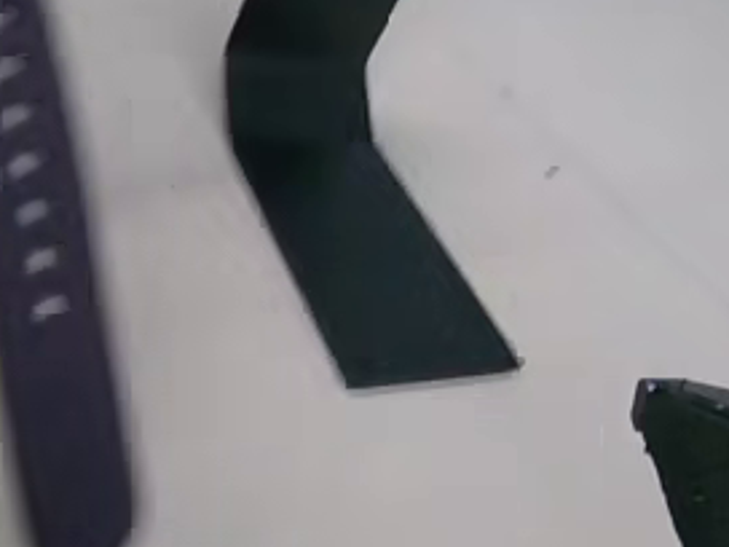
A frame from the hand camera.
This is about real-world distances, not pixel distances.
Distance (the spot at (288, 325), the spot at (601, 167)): 17 cm
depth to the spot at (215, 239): 28 cm
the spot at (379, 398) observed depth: 26 cm
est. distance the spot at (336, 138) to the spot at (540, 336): 9 cm
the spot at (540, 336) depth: 30 cm
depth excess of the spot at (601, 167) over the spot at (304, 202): 9 cm
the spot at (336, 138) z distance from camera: 33 cm
